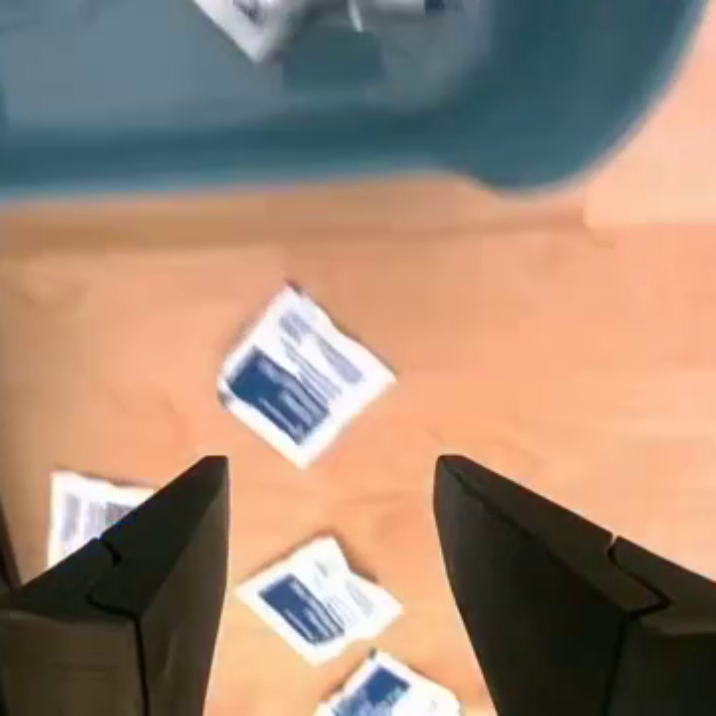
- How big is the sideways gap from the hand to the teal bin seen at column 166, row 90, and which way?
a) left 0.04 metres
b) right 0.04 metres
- a
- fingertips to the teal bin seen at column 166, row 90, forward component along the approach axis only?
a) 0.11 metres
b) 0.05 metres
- a
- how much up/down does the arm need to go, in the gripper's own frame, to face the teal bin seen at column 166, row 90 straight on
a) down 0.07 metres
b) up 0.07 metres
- b
